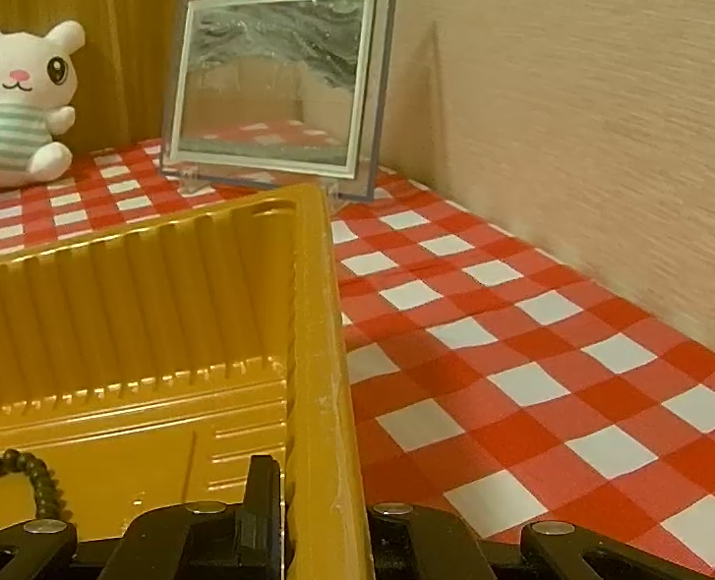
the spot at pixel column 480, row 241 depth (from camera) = 46 centimeters.
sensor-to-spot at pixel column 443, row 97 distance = 53 centimeters.
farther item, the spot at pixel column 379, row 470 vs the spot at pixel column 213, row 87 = The spot at pixel column 213, row 87.
